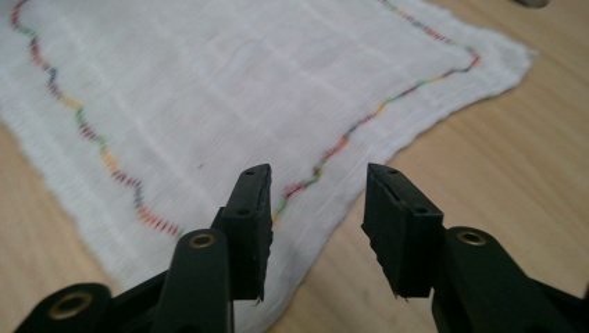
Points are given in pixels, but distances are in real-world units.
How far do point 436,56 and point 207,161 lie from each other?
6.98 inches

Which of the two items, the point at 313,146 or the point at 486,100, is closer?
the point at 313,146

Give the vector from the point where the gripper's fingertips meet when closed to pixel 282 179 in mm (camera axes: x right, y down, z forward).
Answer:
(-15, 1, 48)

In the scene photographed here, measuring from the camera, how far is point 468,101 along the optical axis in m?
0.201

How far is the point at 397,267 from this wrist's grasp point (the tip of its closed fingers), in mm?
45

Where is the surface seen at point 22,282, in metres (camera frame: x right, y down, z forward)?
(-0.114, 0.049, 0.126)

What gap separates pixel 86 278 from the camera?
129 mm

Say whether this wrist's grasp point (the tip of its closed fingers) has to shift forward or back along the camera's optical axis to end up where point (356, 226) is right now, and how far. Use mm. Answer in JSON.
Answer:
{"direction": "forward", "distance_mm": 42}

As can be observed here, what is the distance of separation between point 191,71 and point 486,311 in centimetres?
18.5

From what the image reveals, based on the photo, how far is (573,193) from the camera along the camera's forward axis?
0.178 meters

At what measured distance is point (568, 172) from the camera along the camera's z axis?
0.605 feet

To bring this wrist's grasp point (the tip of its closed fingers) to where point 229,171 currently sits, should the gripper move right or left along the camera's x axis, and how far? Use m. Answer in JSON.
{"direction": "left", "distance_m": 0.043}

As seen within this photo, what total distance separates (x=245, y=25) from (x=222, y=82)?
0.053m

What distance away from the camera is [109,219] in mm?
141

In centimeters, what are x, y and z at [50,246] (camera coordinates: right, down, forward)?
(-10.8, 3.6, 13.3)

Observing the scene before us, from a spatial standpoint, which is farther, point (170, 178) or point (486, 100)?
point (486, 100)

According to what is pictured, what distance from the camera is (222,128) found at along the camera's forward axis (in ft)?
0.557

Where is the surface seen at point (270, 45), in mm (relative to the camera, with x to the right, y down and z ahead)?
(-16, -82, 203)

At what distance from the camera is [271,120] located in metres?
0.176

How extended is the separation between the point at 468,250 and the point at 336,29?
0.634 feet

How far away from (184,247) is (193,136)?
4.37 inches

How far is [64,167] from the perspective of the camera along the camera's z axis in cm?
15.0

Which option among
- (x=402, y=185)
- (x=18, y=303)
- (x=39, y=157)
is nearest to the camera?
(x=402, y=185)

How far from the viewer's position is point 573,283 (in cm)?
15.4

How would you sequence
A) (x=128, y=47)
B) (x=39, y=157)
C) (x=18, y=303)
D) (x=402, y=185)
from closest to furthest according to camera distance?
(x=402, y=185) → (x=18, y=303) → (x=39, y=157) → (x=128, y=47)

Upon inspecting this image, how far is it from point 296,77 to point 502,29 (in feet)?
0.589

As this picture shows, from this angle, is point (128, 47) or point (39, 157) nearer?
point (39, 157)
